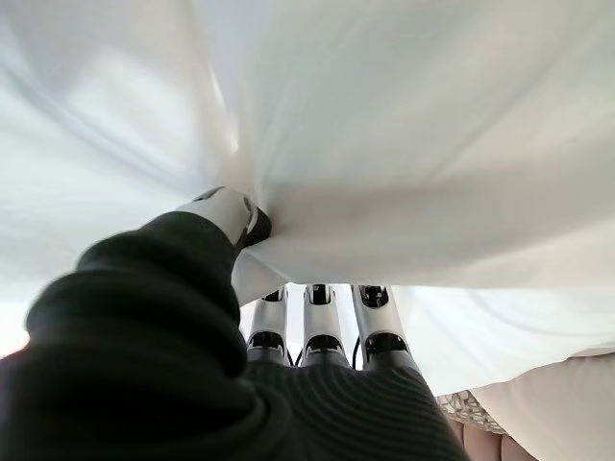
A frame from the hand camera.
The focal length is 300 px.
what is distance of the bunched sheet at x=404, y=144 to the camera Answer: 5.4 inches
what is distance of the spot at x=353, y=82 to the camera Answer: 5.0 inches
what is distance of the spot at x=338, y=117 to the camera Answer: 5.2 inches
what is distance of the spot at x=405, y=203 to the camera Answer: 5.6 inches
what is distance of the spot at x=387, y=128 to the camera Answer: 5.3 inches
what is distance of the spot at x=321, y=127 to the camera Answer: 5.2 inches
